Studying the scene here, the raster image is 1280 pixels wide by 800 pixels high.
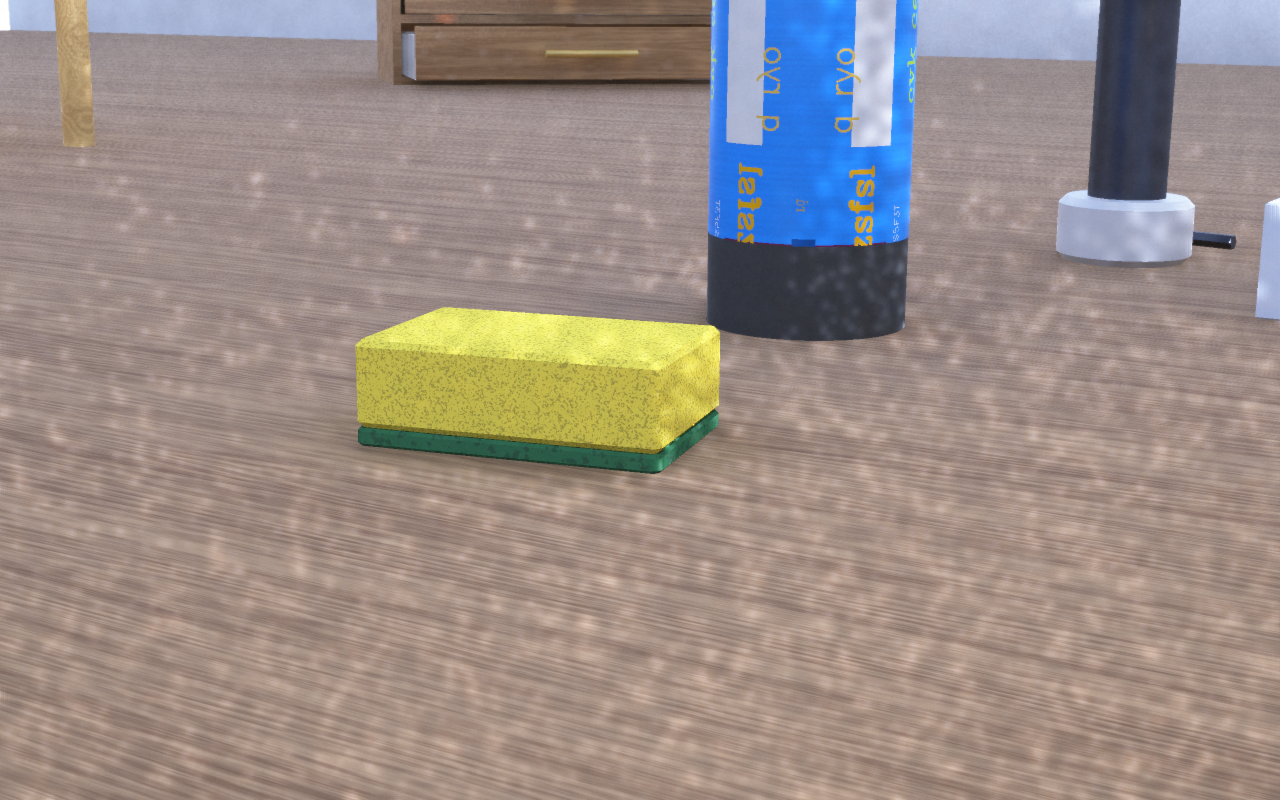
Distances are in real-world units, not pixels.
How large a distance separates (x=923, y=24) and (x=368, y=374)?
11.914 feet

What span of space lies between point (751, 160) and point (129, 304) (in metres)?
0.299

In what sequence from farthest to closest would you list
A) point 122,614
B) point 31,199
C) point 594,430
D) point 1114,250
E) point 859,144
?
point 31,199, point 1114,250, point 859,144, point 594,430, point 122,614

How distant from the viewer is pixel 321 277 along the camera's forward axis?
0.904 m

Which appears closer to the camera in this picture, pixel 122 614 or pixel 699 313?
pixel 122 614

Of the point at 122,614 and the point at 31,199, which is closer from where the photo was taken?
the point at 122,614

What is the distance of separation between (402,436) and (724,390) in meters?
0.141

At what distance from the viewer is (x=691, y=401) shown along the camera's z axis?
22.36 inches

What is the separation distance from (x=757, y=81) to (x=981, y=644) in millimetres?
382

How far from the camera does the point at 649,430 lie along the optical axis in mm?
540

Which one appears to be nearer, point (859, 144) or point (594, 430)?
point (594, 430)

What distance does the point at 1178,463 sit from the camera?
56.1 centimetres

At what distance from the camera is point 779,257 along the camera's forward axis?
0.746 metres

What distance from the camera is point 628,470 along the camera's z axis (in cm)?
54.5

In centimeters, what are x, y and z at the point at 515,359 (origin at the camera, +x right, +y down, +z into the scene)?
(-3.8, -1.2, 54.9)

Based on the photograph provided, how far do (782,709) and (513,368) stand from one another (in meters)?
0.209

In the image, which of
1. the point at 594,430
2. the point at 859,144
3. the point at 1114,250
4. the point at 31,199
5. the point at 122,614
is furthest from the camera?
the point at 31,199

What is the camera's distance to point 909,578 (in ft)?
1.473

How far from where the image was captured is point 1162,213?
949 mm

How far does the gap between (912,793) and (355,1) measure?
15.574ft

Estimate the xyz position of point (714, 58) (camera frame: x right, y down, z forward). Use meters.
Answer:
(0.032, -0.146, 0.759)

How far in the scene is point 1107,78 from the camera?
3.138ft

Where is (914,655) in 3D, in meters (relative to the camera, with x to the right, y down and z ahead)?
(0.061, 0.057, 0.397)
